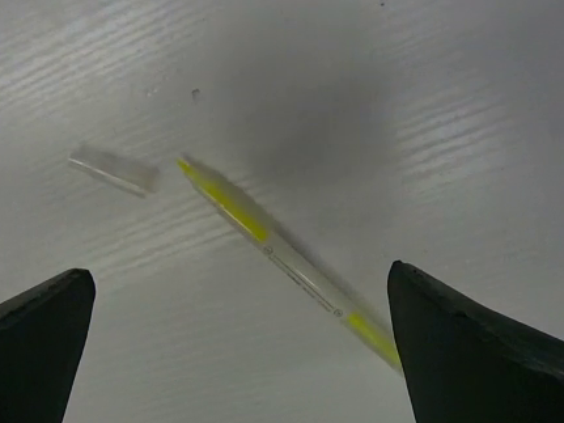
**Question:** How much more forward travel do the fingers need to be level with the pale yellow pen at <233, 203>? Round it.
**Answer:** ~6 cm

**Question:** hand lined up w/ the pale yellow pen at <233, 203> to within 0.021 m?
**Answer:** no

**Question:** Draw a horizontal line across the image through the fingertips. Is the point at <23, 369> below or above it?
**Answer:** below

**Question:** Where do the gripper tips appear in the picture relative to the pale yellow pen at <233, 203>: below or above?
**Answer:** below

